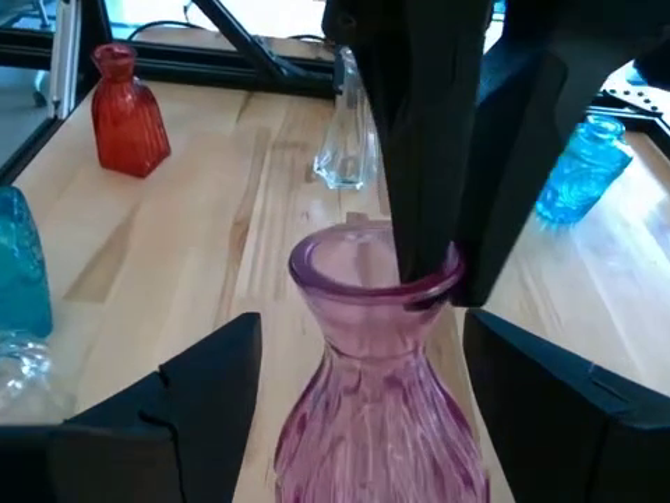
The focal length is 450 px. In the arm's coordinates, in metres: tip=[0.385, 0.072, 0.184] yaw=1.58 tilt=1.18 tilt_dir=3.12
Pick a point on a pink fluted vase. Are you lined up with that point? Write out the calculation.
Pink fluted vase: pixel (376, 355)
Going straight down, the gripper lands: below the picture
Gap right in the picture ≈ 0.000 m
Gap up in the picture ≈ -0.013 m, ignoring height (the point only appears above the landing spot because of the viewpoint)
Picture right, in the arm's axes = (cos(yaw), sin(yaw)) = (cos(1.58), sin(1.58)) = (-0.009, 1.000)
Picture up, in the arm's axes = (-sin(yaw), cos(yaw)) = (-1.000, -0.009)
Move = gap right × picture right + gap up × picture up = 0.000 × (-0.009, 1.000) + (-0.013) × (-1.000, -0.009) = (0.013, 0.000) m
New position = tip + move = (0.385, 0.072) + (0.013, 0.000) = (0.398, 0.072) m
Length of the move = √(0.013² + 0.000²) = 0.013 m
Lined up (within 0.02 m)? 0.013 < 0.02, so yes
